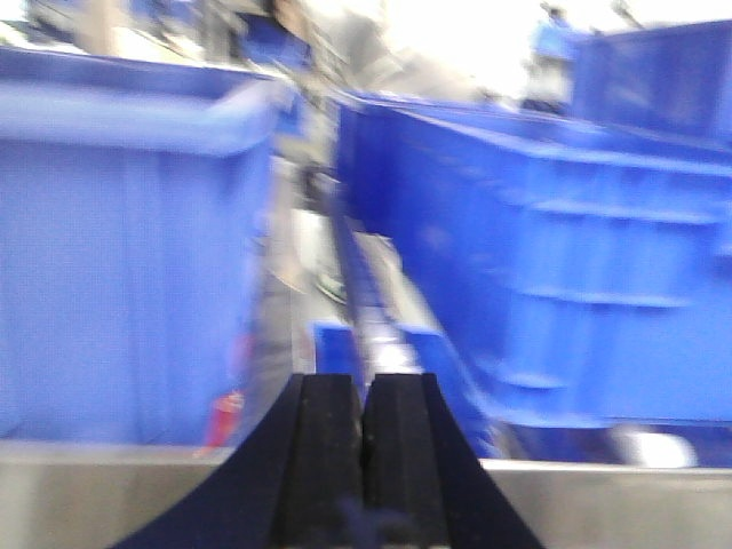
Q: What's the camera depth reading for point [623, 337] in centimeters? Answer in JSON.
A: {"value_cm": 33.0}
Q: Is point [180, 114] further away from the camera than point [694, 500]? Answer in JSON.
A: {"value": false}
Q: If you measured straight from point [358, 531] to point [694, 500] with a ruler, what would you get in centimeters? Answer in JSON.
A: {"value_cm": 28.3}
Q: How much distance separates the camera from point [398, 229] in centimeters? Answer in JSON.
A: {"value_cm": 60.6}
Q: What distance separates point [358, 531] from the camera in centimeters? Answer in JSON.
A: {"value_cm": 7.1}
Q: Point [211, 189] is how far from the camera in centimeters? Answer in JSON.
A: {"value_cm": 23.6}
